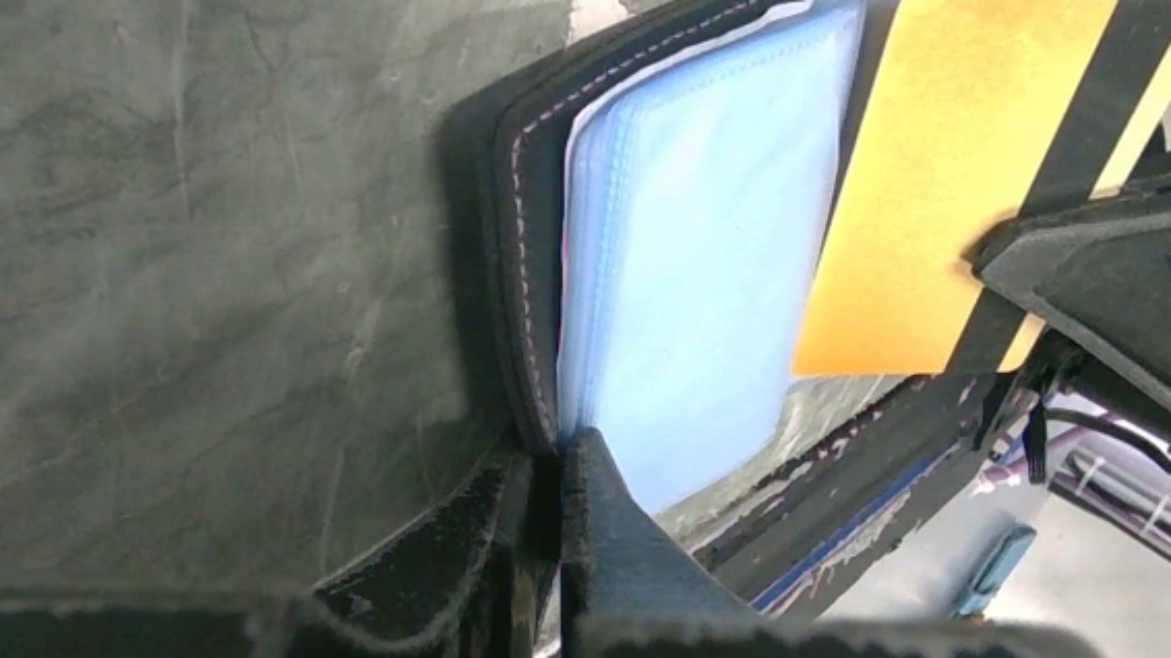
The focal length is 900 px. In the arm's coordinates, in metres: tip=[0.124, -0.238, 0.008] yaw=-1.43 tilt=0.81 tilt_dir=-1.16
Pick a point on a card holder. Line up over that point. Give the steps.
Card holder: at (532, 106)
Spot straight below the gripper: (535, 423)
Offset right in the picture ≈ -0.006 m
Offset up in the picture ≈ 0.063 m
Picture right, in the arm's axes = (cos(yaw), sin(yaw)) = (cos(-1.43), sin(-1.43)) = (0.140, -0.990)
Picture up, in the arm's axes = (-sin(yaw), cos(yaw)) = (0.990, 0.140)
Move = offset right × picture right + offset up × picture up = -0.006 × (0.140, -0.990) + 0.063 × (0.990, 0.140) = (0.062, 0.015) m
Target = tip + move = (0.124, -0.238) + (0.062, 0.015) = (0.186, -0.223) m
Length of the move = √(0.062² + 0.015²) = 0.064 m
Lined up before the move (within 0.02 m)? 0.064 ≥ 0.02, so no
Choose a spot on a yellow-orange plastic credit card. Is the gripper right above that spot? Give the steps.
Yellow-orange plastic credit card: at (1025, 85)
Spot straight below the gripper: (535, 423)
Offset right in the picture ≈ 0.084 m
Offset up in the picture ≈ 0.046 m
Picture right, in the arm's axes = (cos(yaw), sin(yaw)) = (cos(-1.43), sin(-1.43)) = (0.140, -0.990)
Picture up, in the arm's axes = (-sin(yaw), cos(yaw)) = (0.990, 0.140)
Move = offset right × picture right + offset up × picture up = 0.084 × (0.140, -0.990) + 0.046 × (0.990, 0.140) = (0.057, -0.077) m
Target = tip + move = (0.124, -0.238) + (0.057, -0.077) = (0.181, -0.315) m
Length of the move = √(0.057² + (-0.077)²) = 0.096 m
Lined up (within 0.02 m)? 0.096 ≥ 0.02, so no
